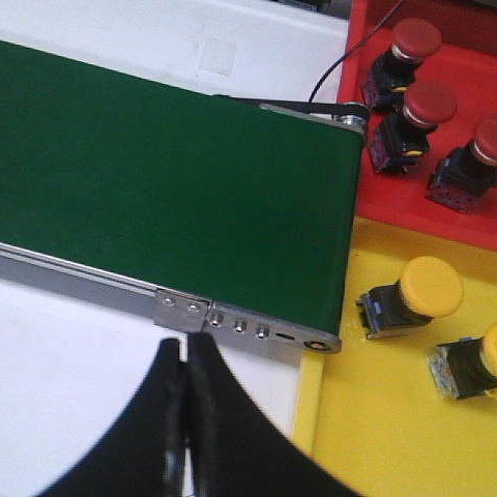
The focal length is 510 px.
Is the gripper located right or left of the red button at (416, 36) in the camera view?
A: right
B: left
B: left

Tell me if the fingertips are on the left or right side of the yellow tray at (396, 440) as seen in the image.
A: right
B: left
B: left

Does the yellow tray at (396, 440) need to move down or up in the image so that it reaches the red button?
A: up
B: down
A: up

